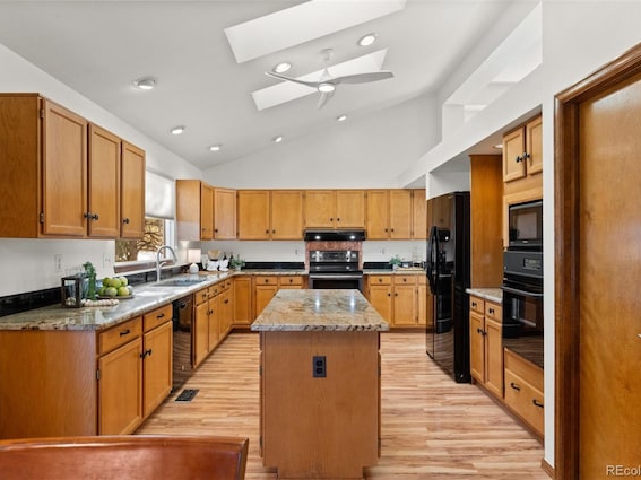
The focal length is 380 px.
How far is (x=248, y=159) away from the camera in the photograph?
632 cm

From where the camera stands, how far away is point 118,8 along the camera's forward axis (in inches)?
88.3

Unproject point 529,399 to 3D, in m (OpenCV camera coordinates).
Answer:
(1.43, 1.09, 2.61)

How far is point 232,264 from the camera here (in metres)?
6.12

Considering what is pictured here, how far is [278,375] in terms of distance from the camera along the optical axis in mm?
2106

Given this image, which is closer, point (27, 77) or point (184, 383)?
point (27, 77)

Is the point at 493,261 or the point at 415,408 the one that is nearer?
the point at 415,408

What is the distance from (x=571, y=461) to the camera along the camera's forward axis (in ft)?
6.86

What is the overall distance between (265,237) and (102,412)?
4.05 meters

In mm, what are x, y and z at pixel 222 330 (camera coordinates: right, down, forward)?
(-1271, 1166, 4877)

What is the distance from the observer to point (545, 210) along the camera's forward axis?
226 centimetres

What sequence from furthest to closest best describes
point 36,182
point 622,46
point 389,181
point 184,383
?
point 389,181, point 184,383, point 36,182, point 622,46

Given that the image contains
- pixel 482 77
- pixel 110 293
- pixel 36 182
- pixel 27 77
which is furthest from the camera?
pixel 482 77

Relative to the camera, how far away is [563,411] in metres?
2.09

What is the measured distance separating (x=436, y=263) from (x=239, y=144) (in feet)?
10.7

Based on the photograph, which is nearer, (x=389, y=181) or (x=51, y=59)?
(x=51, y=59)

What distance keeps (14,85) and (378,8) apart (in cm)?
270

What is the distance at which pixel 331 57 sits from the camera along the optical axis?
3.68 m

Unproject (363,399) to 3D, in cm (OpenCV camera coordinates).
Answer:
(24, 88, 210)

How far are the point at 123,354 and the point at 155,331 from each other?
489 mm

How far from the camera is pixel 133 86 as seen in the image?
10.2 ft

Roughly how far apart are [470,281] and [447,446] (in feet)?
5.29

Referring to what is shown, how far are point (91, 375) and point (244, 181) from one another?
4607 millimetres
